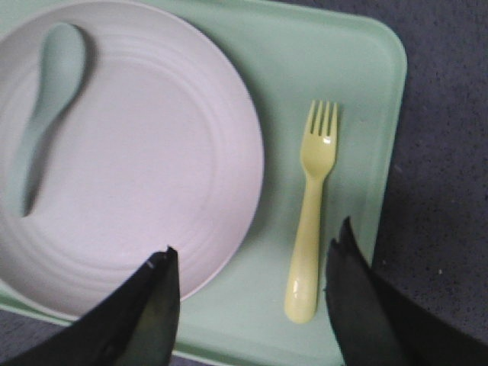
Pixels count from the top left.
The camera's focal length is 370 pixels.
Determine the axial distance between the fingertips and the light-green tray seen at 295,55. Use mm.
Answer:
The light-green tray seen at 295,55 lies ahead of the gripper tips, along the gripper axis, by 206 mm.
Straight-line distance, gripper fingertips to the pale green spoon seen at 63,52 in mm?
Answer:
Measured from the fingertips, the pale green spoon seen at 63,52 is 262 mm away.
Operator question: how far should I jog the arm left/right and up/down to center on the light-green tray seen at 295,55 in mm?
Answer:
The planar move that aligns the end effector with the light-green tray seen at 295,55 is 37 mm right and 55 mm up.
